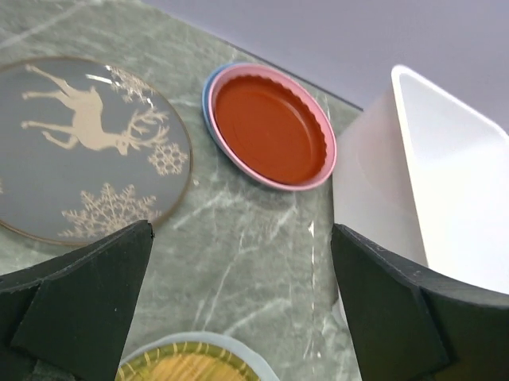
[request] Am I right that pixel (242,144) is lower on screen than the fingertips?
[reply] No.
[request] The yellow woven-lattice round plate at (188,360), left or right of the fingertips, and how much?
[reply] About 4.8 centimetres to the left.
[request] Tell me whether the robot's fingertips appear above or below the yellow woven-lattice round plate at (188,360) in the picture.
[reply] In the picture, the robot's fingertips are above the yellow woven-lattice round plate at (188,360).
